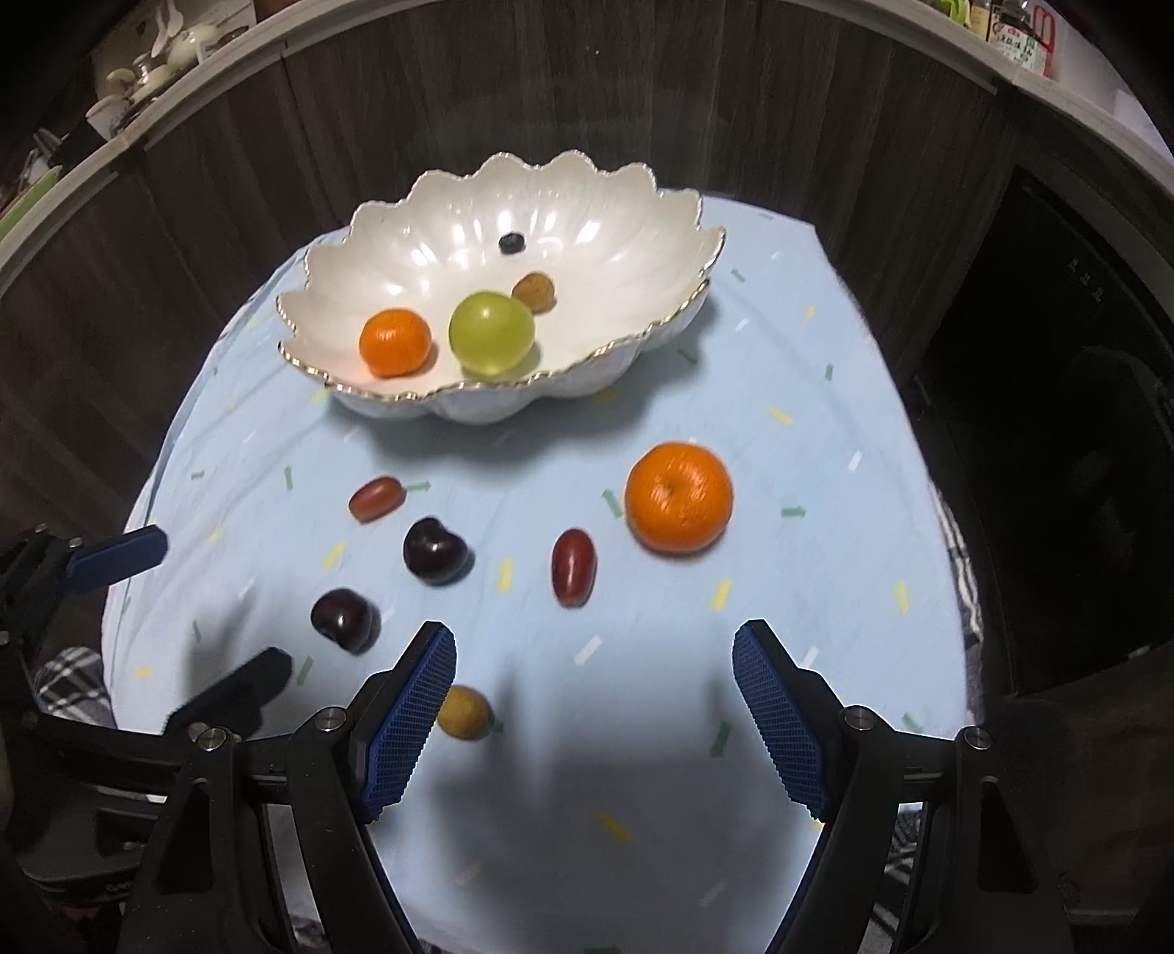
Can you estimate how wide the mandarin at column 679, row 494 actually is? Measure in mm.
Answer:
46 millimetres
